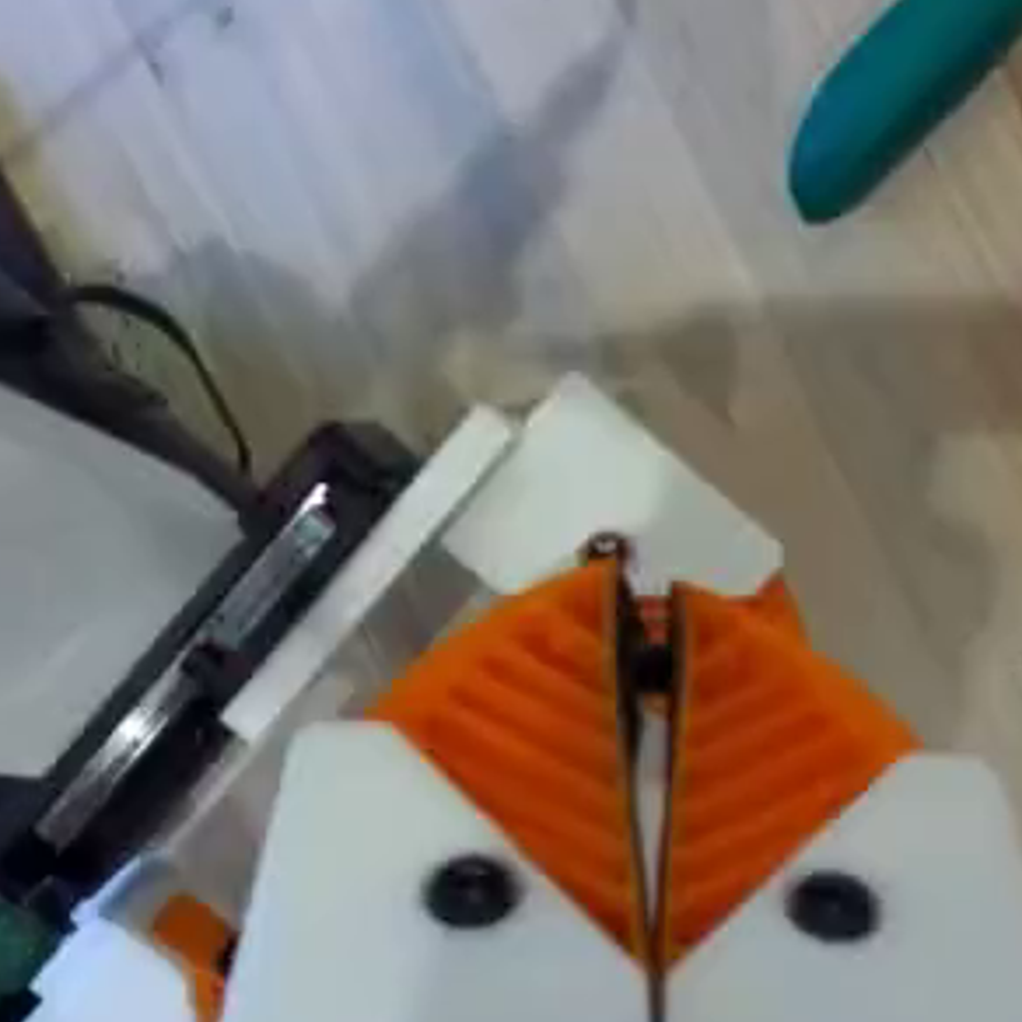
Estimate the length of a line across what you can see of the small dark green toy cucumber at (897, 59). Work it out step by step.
Actual size ≈ 3.2 cm
Endpoints: (867, 29), (951, 113)
Apparent size = sqrt((951 - 867)^2 + (113 - 29)^2) = 119 px
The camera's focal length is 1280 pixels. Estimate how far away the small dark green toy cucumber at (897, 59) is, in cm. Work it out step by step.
Depth = focal length * actual size / apparent size = 1280 * 3.2 / 119 = 34.4 cm
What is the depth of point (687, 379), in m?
0.395
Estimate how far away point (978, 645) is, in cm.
40.1
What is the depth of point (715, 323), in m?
0.391
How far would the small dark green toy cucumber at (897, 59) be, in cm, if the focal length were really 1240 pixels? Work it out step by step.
Depth = focal length * actual size / apparent size = 1240 * 3.2 / 119 = 33.3 cm
